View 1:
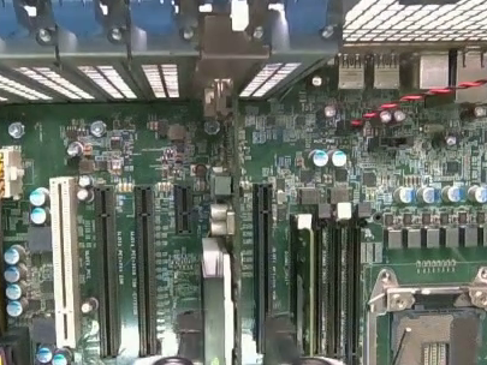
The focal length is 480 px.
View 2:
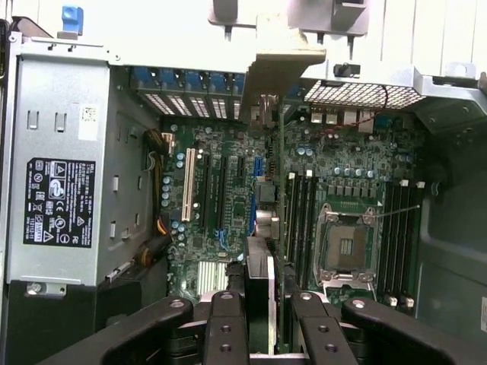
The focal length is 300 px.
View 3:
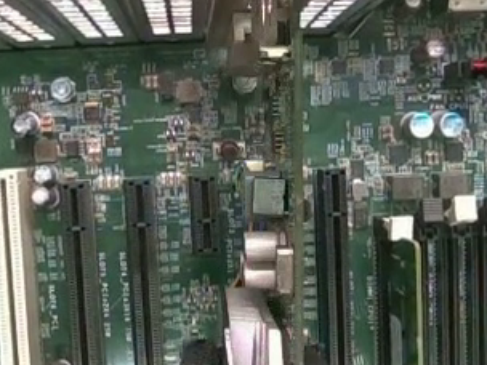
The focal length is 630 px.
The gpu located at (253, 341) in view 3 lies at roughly 0.126 metres from the camera.
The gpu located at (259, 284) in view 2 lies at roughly 0.120 metres from the camera.
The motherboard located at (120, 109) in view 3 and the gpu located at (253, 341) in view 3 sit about 0.102 metres from each other.
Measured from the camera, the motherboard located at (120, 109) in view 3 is 0.202 metres away.
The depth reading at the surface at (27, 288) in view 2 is 0.218 metres.
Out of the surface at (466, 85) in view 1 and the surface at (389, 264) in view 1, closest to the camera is the surface at (466, 85) in view 1.
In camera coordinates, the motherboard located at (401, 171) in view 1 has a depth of 0.259 metres.
